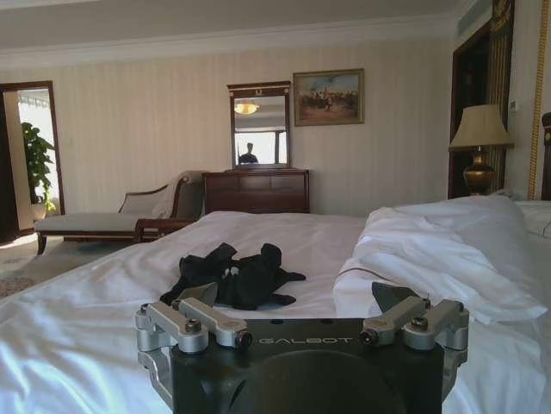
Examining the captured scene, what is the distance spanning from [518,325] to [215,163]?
12.341 ft

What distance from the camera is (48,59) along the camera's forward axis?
13.574 ft

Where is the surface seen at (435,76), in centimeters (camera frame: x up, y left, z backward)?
(143.5, -169.9, -359.5)

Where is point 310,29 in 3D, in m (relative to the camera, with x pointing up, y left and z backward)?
(1.987, -0.377, -3.707)

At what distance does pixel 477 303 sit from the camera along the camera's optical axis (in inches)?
19.01

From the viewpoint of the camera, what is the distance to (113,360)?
51.1cm

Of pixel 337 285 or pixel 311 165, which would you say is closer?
pixel 337 285

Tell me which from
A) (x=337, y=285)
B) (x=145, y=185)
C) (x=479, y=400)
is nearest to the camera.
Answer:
(x=479, y=400)

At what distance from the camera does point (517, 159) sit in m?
2.375

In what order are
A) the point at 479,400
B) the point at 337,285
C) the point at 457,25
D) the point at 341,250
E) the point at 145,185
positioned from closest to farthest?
the point at 479,400 → the point at 337,285 → the point at 341,250 → the point at 457,25 → the point at 145,185

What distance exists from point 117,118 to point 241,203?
196.5cm

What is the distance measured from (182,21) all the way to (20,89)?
2.397 metres

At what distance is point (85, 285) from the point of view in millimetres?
838

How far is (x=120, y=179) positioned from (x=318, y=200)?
8.058 ft

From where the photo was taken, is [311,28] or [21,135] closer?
[311,28]

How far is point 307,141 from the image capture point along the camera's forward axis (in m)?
3.864

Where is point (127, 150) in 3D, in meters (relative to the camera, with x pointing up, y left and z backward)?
(0.742, 1.820, -4.155)

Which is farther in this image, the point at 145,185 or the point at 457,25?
the point at 145,185

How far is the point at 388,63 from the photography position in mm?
3644

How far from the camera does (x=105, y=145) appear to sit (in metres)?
4.179

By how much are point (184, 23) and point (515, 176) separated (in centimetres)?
338.3

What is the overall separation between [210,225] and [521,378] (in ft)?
4.622

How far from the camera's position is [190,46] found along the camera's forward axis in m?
3.900
